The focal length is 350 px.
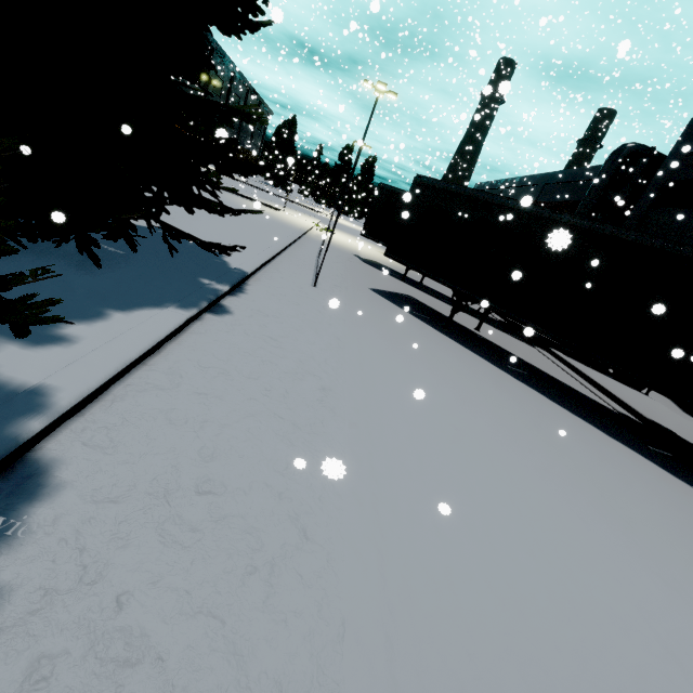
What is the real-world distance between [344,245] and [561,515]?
2023cm

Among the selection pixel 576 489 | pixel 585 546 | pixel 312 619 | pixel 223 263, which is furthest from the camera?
pixel 223 263

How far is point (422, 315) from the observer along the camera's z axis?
12.3 meters

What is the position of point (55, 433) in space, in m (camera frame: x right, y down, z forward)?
(-2.31, 0.69, 2.75)

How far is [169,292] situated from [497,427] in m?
6.02

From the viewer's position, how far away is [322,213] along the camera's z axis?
47.2 metres

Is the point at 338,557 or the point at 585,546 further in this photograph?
the point at 585,546

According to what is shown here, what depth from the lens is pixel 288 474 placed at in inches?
129

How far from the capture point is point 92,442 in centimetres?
280

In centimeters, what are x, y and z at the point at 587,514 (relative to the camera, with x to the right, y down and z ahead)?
(325, 227, 468)

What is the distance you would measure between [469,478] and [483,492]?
226 millimetres

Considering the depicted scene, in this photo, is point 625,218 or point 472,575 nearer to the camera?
point 472,575

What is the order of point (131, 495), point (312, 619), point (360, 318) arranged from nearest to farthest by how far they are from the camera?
1. point (312, 619)
2. point (131, 495)
3. point (360, 318)

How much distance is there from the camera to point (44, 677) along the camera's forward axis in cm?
161

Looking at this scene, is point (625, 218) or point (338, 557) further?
point (625, 218)

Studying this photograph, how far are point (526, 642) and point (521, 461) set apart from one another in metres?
2.96

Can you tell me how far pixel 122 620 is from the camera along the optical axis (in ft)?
6.17

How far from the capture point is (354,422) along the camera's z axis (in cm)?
464

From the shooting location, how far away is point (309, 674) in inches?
79.1

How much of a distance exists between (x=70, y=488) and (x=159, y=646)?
1.23m

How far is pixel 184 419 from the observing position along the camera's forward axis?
339 centimetres

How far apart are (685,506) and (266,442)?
7.39 metres

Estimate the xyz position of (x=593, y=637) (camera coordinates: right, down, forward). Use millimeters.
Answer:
(2139, 2514, 2996)
